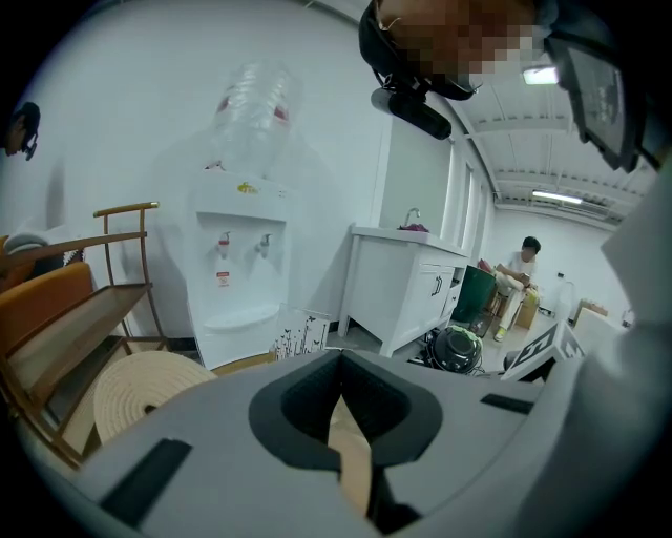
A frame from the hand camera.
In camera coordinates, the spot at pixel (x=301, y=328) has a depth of twenty-five centimetres.
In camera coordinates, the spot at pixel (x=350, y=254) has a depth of one hundred seven centimetres.
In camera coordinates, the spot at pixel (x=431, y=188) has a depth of one hundred sixty-three centimetres.
